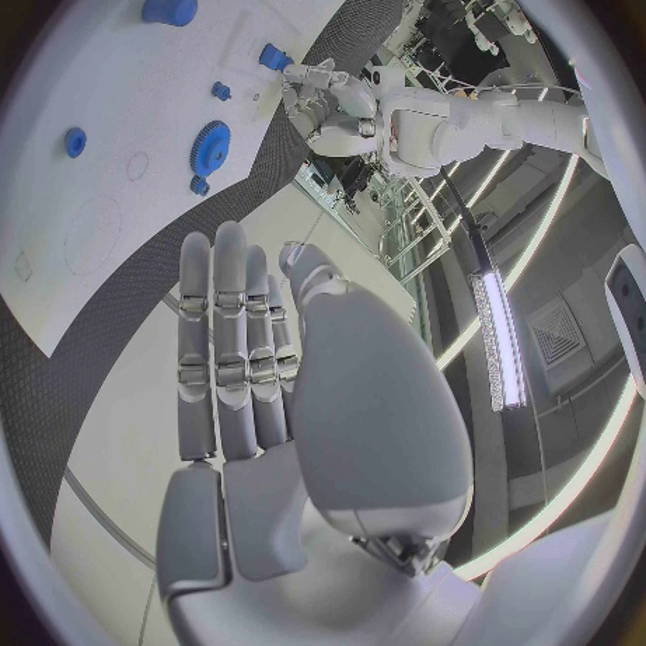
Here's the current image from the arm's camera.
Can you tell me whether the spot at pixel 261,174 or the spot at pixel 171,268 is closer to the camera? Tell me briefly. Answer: It looks like the spot at pixel 171,268 is nearer.
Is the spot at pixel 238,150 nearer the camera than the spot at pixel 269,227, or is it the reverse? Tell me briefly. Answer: The spot at pixel 238,150 is in front.
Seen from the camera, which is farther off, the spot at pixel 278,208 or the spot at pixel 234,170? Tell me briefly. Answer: The spot at pixel 278,208 is further away.
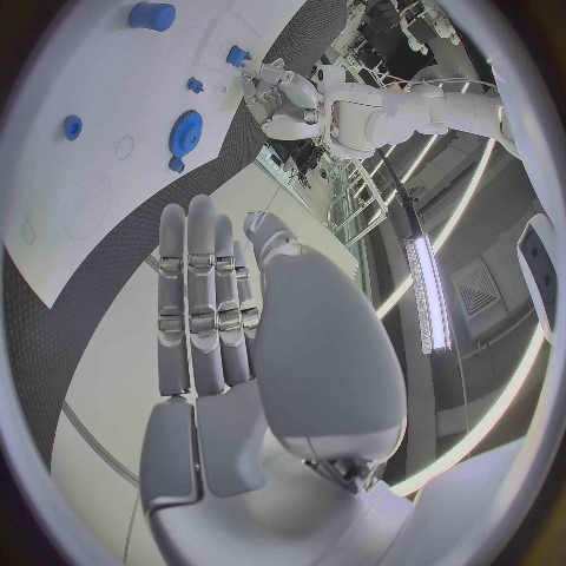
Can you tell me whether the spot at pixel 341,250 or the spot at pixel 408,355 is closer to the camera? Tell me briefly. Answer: It looks like the spot at pixel 341,250 is nearer.
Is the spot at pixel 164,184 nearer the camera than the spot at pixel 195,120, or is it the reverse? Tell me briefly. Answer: The spot at pixel 195,120 is in front.
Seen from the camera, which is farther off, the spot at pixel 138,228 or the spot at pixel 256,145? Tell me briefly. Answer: The spot at pixel 256,145 is further away.
